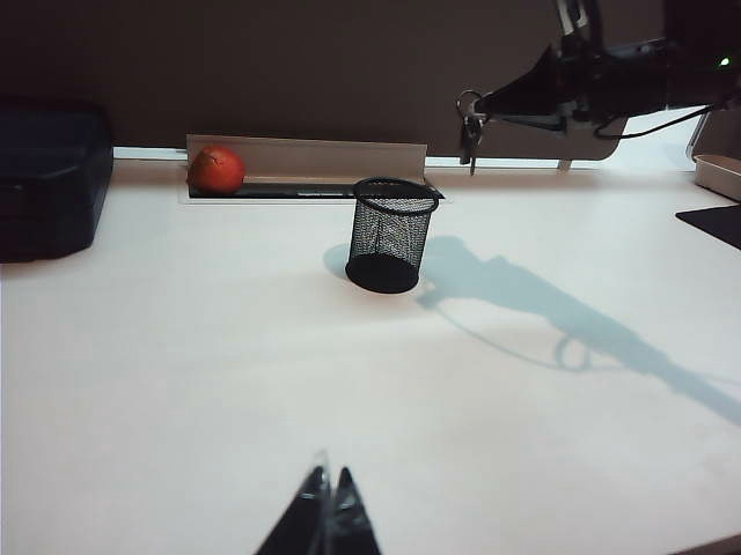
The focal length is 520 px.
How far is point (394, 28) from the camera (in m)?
0.765
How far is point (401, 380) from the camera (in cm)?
44.6
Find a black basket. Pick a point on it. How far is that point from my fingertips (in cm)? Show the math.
Where the fingertips would meet: at (329, 489), depth ~ 9.5 cm
Black basket: at (395, 208), depth ~ 53.3 cm
Forward = object depth - fingertip depth = 53.3 - 9.5 = 43.8 cm
Right of the fingertips ~ 2.4 cm
Down from the fingertips ~ -11.0 cm
Total distance = sqrt(forward**2 + right**2 + down**2) = sqrt(43.8**2 + 2.4**2 + (-11.0)**2) = 45.2 cm
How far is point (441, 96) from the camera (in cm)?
85.0
